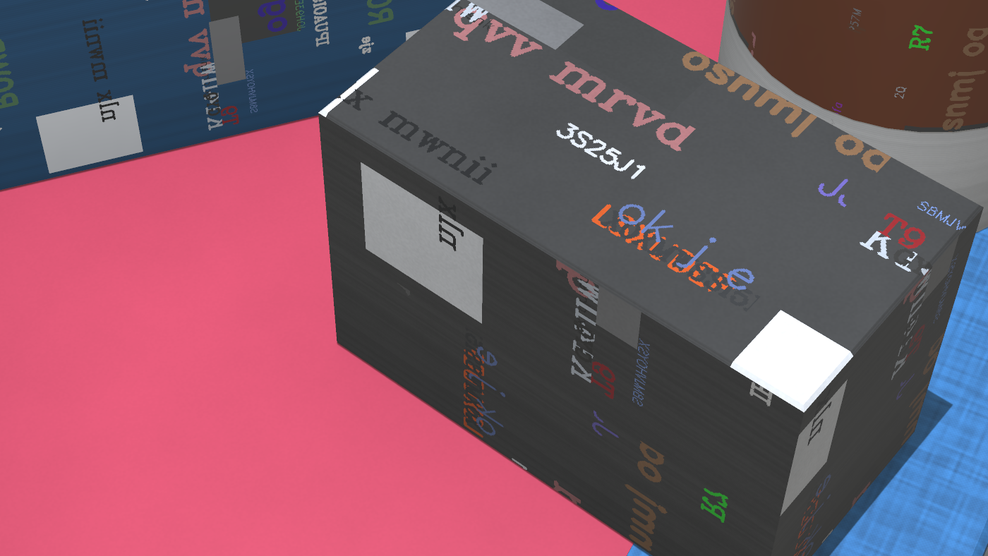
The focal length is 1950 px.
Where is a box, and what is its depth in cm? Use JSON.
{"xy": [638, 272], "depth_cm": 37.4}
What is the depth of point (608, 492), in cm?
41.9
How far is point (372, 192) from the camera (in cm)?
40.6
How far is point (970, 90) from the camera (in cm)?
44.2
